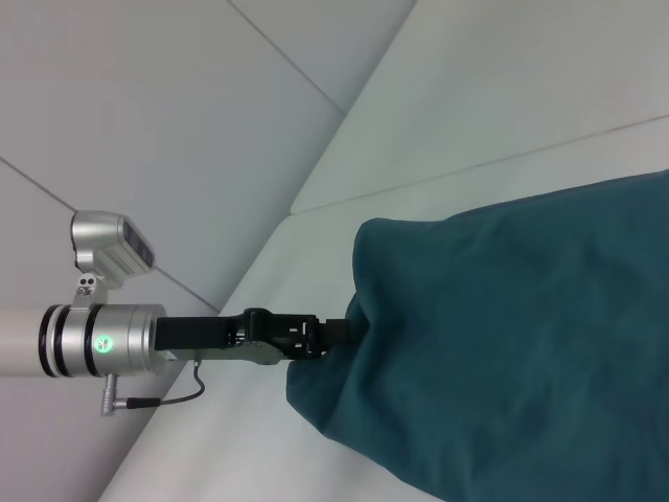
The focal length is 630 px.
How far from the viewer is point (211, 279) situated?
3.158ft

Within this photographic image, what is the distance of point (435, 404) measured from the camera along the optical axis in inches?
16.83

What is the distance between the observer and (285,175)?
3.361 ft

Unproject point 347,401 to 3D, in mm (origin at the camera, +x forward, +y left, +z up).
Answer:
(486, -5, -114)

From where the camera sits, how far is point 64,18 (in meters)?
0.85

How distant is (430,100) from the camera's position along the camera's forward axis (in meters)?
0.81

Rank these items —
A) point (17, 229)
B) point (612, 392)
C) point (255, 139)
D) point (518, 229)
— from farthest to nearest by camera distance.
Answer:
1. point (255, 139)
2. point (17, 229)
3. point (518, 229)
4. point (612, 392)

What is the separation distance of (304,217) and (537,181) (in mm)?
442

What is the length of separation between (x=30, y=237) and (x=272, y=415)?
1.453 feet

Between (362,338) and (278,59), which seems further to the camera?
(278,59)

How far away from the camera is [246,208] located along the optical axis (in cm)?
98.9

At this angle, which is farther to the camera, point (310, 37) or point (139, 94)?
point (310, 37)

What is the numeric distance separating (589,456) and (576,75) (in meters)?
0.36

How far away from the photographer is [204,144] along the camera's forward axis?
953 mm

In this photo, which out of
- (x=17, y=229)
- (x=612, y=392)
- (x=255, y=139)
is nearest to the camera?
(x=612, y=392)

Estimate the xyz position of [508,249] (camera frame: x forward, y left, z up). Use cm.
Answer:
(48.0, -12.7, 0.3)

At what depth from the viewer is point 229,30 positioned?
3.182 feet

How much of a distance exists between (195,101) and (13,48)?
244 mm

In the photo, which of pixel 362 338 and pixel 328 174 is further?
pixel 328 174

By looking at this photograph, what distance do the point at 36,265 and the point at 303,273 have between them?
14.18 inches

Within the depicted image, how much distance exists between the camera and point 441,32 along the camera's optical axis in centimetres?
93.8

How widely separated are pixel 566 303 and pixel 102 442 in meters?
0.70

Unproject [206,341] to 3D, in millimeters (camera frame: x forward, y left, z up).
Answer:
(476, 101, -66)
